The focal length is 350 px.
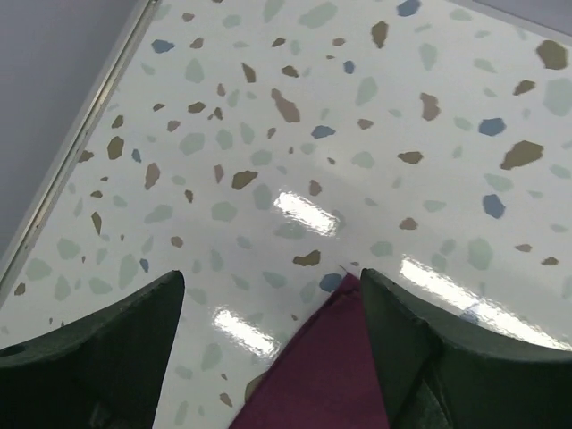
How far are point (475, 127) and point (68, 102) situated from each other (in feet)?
1.099

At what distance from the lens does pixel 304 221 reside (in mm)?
242

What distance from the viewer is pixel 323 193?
0.241m

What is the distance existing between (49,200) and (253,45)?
0.689ft

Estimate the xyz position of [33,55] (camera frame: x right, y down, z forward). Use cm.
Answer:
(-20.2, -12.6, 27.0)

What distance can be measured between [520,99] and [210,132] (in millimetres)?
213

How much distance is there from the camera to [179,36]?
27.6cm

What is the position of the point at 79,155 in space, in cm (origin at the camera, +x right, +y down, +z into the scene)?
(-17.5, -5.1, 28.5)

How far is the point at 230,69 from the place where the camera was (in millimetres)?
264

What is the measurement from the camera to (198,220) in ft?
0.848

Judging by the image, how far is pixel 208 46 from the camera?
0.270 metres

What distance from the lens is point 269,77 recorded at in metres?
0.257

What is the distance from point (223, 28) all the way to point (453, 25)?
0.167 meters

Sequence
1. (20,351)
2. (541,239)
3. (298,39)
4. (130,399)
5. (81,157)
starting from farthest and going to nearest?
(81,157) > (298,39) > (541,239) > (130,399) > (20,351)

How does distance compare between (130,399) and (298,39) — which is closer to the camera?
(130,399)

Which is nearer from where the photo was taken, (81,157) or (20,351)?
(20,351)

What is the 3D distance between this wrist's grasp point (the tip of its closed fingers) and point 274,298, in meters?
0.099

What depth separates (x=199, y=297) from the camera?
0.830 feet

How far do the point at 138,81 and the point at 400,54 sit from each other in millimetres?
204

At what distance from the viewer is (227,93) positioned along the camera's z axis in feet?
0.863

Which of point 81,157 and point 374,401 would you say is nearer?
point 374,401

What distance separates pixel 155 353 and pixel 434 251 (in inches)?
6.96

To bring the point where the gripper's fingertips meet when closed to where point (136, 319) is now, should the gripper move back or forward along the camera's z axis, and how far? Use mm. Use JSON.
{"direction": "back", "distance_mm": 50}

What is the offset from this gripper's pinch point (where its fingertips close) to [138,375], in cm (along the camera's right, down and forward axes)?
(-3.6, 2.1, -4.9)

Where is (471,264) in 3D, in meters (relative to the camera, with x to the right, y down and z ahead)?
(0.113, 0.030, 0.218)

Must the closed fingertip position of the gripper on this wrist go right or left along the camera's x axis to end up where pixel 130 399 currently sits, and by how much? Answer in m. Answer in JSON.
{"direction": "left", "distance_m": 0.036}

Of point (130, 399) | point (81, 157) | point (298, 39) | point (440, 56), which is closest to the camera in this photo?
point (130, 399)
